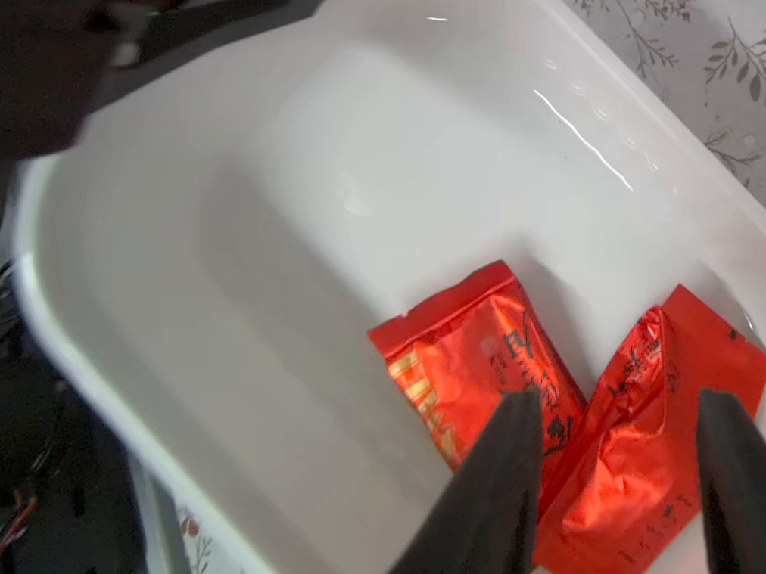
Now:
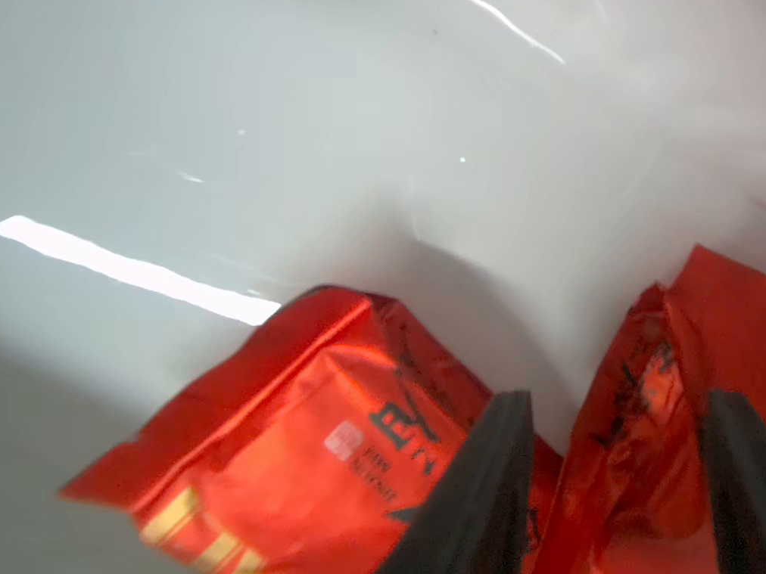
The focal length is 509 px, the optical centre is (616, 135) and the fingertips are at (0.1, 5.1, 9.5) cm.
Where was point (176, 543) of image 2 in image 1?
[401, 378]
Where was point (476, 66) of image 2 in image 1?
[572, 178]
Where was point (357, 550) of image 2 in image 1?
[482, 407]
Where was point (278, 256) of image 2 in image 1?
[460, 251]
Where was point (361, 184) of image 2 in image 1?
[508, 224]
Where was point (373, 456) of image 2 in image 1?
[500, 358]
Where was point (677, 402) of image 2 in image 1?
[658, 374]
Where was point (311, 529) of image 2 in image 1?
[464, 389]
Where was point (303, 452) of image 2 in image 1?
[469, 347]
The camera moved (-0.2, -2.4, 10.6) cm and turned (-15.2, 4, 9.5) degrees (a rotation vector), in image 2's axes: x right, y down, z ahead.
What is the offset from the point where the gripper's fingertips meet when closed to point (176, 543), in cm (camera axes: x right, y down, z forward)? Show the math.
Match in image 1: (401, 378)
Lens distortion: small
With the camera's turn undone = (401, 378) rotated by (15.2, -4, -9.5) degrees = (410, 264)
Shift in y = 264 - 543 = -279 px
Pixels from centre = 264 - 135 = 129 px
Depth = (focal length · move down - pixels from centre · move ahead) / shift = (509 · (-2.4) - 129 · 10.6) / (-279) = (-1221.6 - 1367.4) / (-279) = -2589 / (-279) = 9.3 cm
Right of the camera ≈ -8.1 cm
Down from the camera ≈ 7.0 cm
Offset = (right, down, depth) - fingertips = (-8.1, 7.0, 9.3) - (0.1, 5.1, 9.5) = (-8.2, 1.9, -0.2) cm
Would closing now pinch that exact spot? no
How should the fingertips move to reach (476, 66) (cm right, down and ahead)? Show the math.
Match in image 1: (572, 178)
Lens distortion: small
With the camera's turn undone = (572, 178) rotated by (15.2, -4, -9.5) degrees = (532, 52)
Shift in x = 532 - 476 = 56 px
Pixels from centre = 532 - 616 = -84 px
Depth = (focal length · move right - pixels from centre · move ahead) / shift = (509 · (-0.2) - (-84) · 10.6) / 56 = (-101.8 - (-890.4)) / 56 = 788.6 / 56 = 14.1 cm
Right of the camera = (x - centre x) · depth / focal length = (476 - 616) · 14.1 / 509 = -3.9 cm
Down from the camera = (y - centre y) · depth / focal length = (66 - 135) · 14.1 / 509 = -1.9 cm
Offset = (right, down, depth) - fingertips = (-3.9, -1.9, 14.1) - (0.1, 5.1, 9.5) = (-4.0, -7.0, 4.6) cm
Would closing now pinch that exact spot? no
